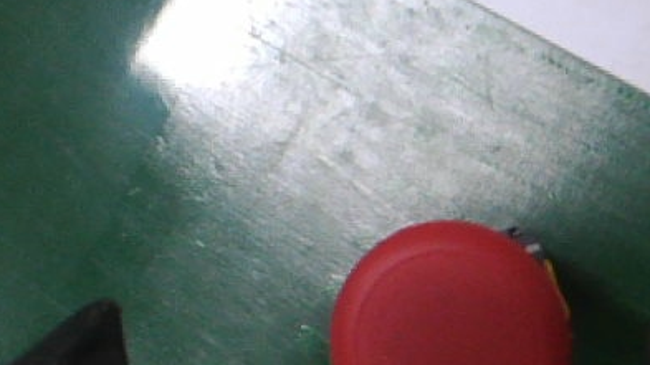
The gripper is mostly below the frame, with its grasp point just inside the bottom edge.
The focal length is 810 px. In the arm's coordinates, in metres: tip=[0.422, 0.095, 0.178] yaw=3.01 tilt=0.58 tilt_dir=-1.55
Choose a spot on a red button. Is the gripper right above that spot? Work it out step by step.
Red button: at (450, 326)
Where the gripper would land: (410, 352)
Gap right in the picture ≈ 0.007 m
Gap up in the picture ≈ 0.004 m
Picture right, in the arm's axes = (cos(yaw), sin(yaw)) = (cos(3.01), sin(3.01)) = (-0.991, 0.131)
Picture up, in the arm's axes = (-sin(yaw), cos(yaw)) = (-0.131, -0.991)
Move = gap right * picture right + gap up * picture up = 0.007 * (-0.991, 0.131) + 0.004 * (-0.131, -0.991) = (-0.007, -0.003) m
New position = tip + move = (0.422, 0.095) + (-0.007, -0.003) = (0.415, 0.092) m
Distance to move = sqrt((-0.007)^2 + (-0.003)^2) = 0.008 m
Lined up (within 0.02 m)? 0.008 < 0.02, so yes
